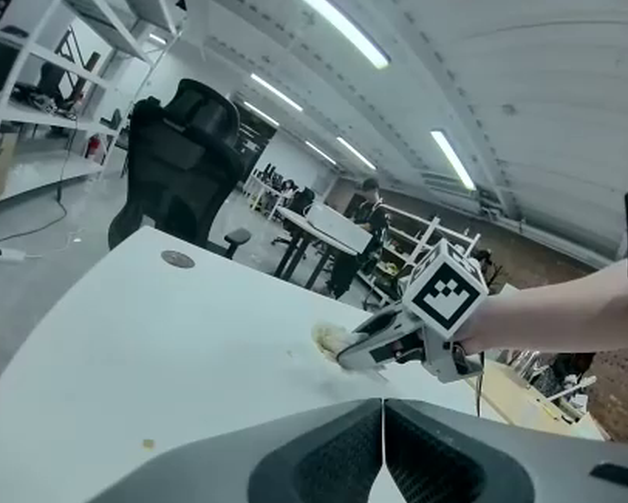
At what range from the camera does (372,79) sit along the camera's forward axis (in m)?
3.02

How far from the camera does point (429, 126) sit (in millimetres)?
3094

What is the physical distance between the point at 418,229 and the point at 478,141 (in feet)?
7.24

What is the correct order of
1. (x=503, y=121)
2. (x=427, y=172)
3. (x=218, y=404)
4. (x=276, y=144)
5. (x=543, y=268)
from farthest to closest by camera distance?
(x=276, y=144), (x=427, y=172), (x=543, y=268), (x=503, y=121), (x=218, y=404)

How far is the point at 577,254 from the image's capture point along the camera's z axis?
2.02 meters

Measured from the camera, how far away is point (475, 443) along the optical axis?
46 millimetres

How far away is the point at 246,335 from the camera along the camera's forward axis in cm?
30.9

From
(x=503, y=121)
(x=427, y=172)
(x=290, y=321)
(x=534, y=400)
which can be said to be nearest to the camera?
(x=290, y=321)

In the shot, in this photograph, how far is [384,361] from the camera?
247mm

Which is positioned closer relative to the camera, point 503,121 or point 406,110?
point 503,121

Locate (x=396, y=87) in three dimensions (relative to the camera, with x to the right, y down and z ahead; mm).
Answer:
(989, -2298, 2812)

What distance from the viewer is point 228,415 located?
0.18 metres

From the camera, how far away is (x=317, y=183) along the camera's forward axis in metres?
6.01

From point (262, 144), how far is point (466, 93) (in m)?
4.92

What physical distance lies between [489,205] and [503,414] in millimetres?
4167

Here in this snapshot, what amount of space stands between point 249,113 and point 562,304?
21.855 feet

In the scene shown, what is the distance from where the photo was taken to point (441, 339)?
20.5 cm

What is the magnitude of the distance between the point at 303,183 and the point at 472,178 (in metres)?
4.05

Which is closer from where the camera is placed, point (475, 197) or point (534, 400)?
point (534, 400)

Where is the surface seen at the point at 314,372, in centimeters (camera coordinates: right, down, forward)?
(-0.5, 16.3, 29.6)

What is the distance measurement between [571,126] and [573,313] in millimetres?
2655

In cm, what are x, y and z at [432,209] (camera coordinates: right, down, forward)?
(249.4, -97.6, 462.6)

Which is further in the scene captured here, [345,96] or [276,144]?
[276,144]
